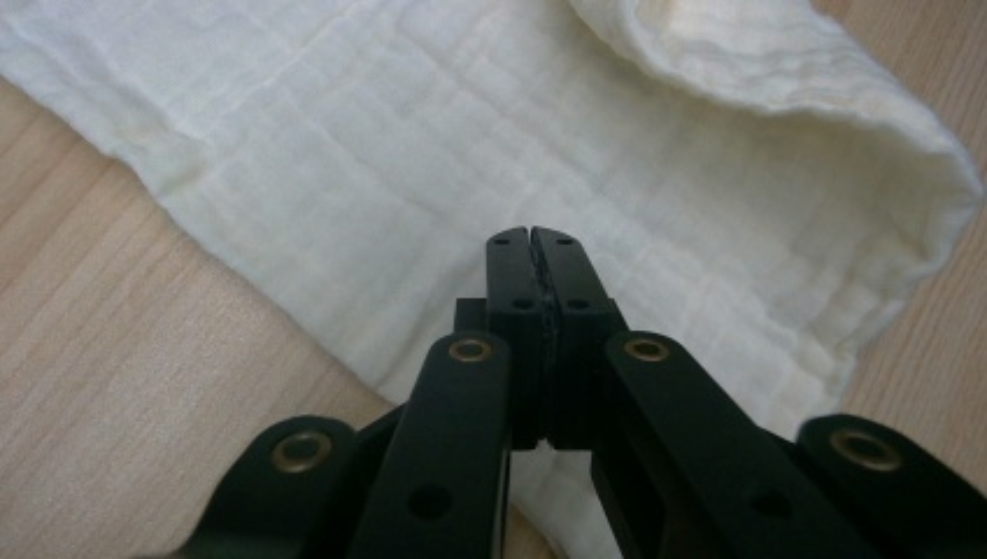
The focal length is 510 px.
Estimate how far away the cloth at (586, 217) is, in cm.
10.9
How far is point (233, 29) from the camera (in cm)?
12.5
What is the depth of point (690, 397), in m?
0.062
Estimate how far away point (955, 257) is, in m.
0.124
